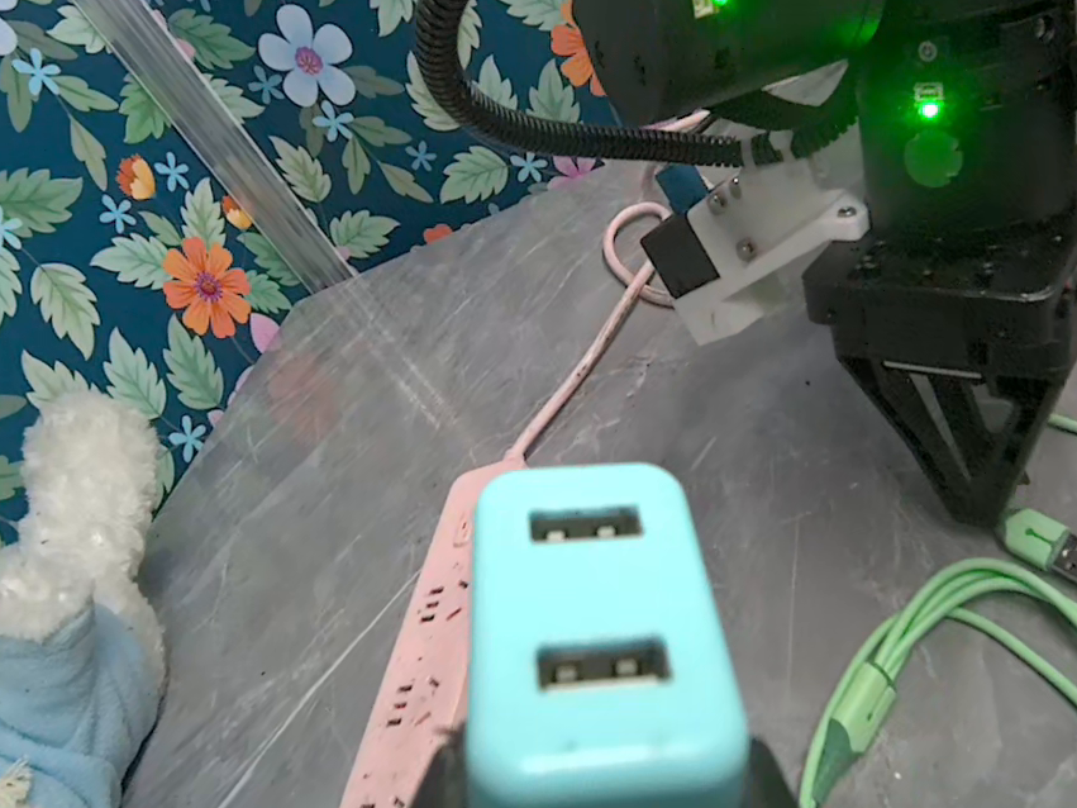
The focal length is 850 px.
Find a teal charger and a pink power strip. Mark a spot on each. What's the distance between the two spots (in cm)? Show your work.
Teal charger: at (604, 706), depth: about 8.0 cm
Pink power strip: at (419, 706), depth: about 33.2 cm
Gap in the image plane: about 13.6 cm
Depth gap = 33.2 - 8.0 = 25.2 cm
Straight-line distance = sqrt(gap in the image plane^2 + depth gap^2) = sqrt(13.6^2 + 25.2^2) = 28.6 cm
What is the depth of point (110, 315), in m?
0.66
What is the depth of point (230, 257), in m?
0.78
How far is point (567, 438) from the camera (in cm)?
46.4
